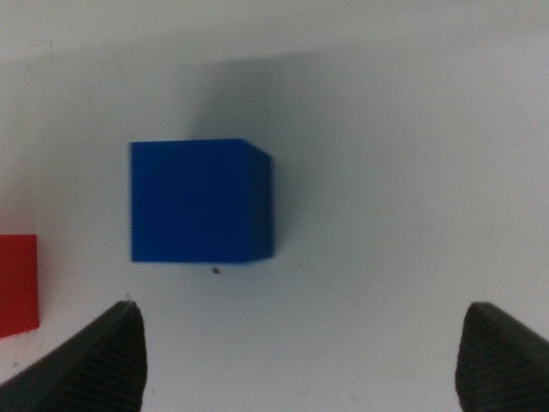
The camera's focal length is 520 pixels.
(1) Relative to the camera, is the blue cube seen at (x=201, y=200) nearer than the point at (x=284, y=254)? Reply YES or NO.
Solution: YES
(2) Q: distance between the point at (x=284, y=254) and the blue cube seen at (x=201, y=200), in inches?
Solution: 2.4 in
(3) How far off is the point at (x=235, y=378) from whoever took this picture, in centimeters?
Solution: Its depth is about 24.8 cm.
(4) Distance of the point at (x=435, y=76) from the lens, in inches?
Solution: 9.5 in, roughly.
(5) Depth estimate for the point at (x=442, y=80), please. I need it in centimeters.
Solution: Around 24.2 cm.
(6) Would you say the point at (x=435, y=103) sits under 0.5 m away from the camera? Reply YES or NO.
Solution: YES
